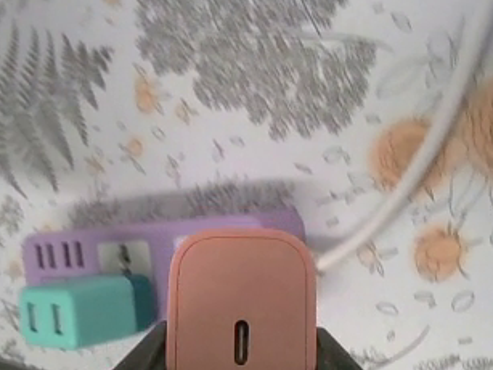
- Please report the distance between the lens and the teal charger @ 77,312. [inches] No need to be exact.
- 10 in.
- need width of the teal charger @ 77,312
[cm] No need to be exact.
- 3 cm.
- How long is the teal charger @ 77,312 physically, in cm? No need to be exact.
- 6 cm.
